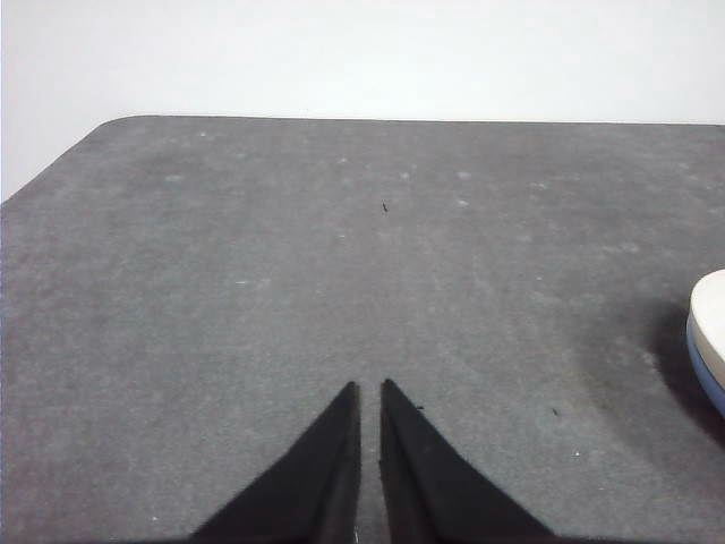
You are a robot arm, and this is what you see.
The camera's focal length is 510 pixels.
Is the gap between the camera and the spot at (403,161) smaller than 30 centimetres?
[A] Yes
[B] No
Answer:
B
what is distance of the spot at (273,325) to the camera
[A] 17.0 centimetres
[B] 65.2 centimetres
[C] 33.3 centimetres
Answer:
C
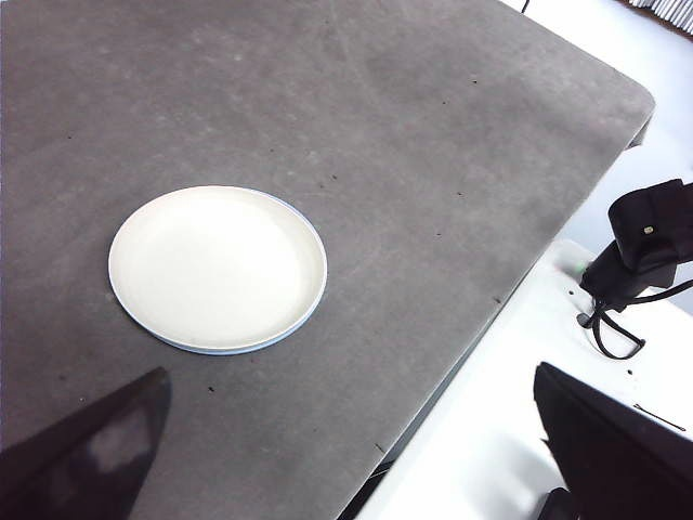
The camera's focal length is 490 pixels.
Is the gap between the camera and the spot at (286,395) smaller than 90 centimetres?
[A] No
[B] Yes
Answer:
B
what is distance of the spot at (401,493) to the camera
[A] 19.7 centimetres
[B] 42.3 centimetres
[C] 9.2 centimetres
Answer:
B
